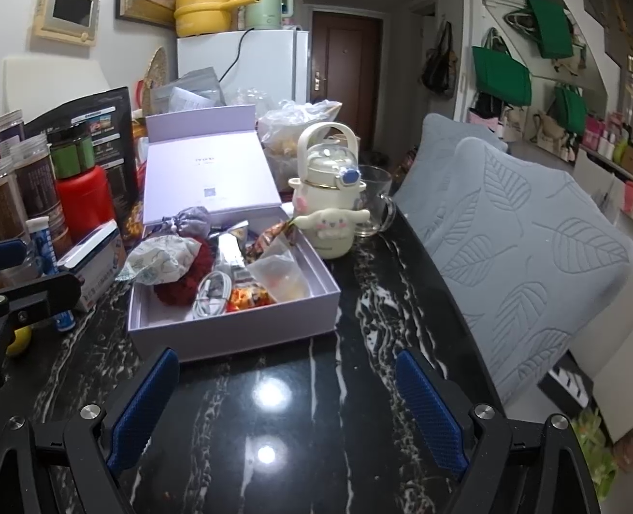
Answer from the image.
Input: I'd like to know how much farther pixel (381, 25) is than pixel (426, 464) from where the camera is. Report lengths in inches. Tell me briefly.
Output: By about 107.4 inches.
Input: Say whether pixel (128, 42) is located less than 10 inches from the camera that shot this. Yes or no?
Output: No
Input: Pixel (274, 163) farther than pixel (346, 354) by? Report lengths in inches. Tell me briefly.
Output: By about 11.7 inches.
Input: In this picture, how far from the camera is pixel (454, 225)? Report lengths in inches. Tell me briefly.
Output: Looks like 22.1 inches.
Input: What's the depth to pixel (533, 236)? Report lengths in inches. Tell me briefly.
Output: Pixel (533, 236) sits about 15.7 inches away.
Input: Quick check: how far is pixel (274, 163) from pixel (346, 354)? Report lengths in inches. Tell me briefly.
Output: 17.4 inches or so.
Input: Pixel (381, 25) from pixel (128, 42), distance? Report lengths in inches. Tell me briefly.
Output: Estimated: 140.8 inches.
